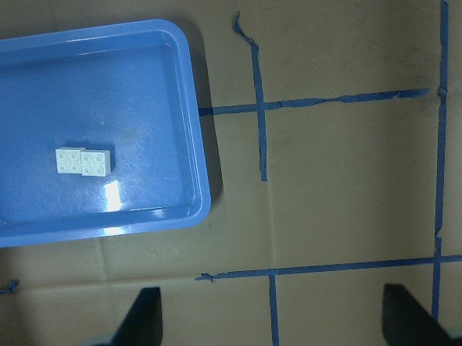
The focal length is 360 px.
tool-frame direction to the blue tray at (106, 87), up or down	Up
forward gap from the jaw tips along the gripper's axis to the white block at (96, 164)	32.1cm
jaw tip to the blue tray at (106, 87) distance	39.9cm
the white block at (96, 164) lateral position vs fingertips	Left by 20.5cm
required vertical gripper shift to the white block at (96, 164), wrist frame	Up by 2.0cm
